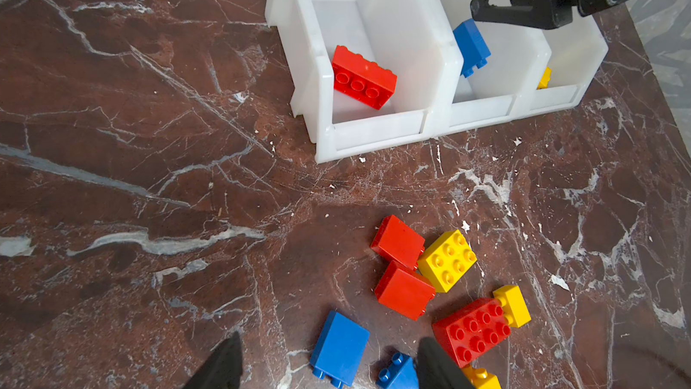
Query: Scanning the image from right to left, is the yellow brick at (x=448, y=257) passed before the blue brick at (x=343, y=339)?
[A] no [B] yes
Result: B
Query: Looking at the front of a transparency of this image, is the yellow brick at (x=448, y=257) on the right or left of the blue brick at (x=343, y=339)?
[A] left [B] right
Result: B
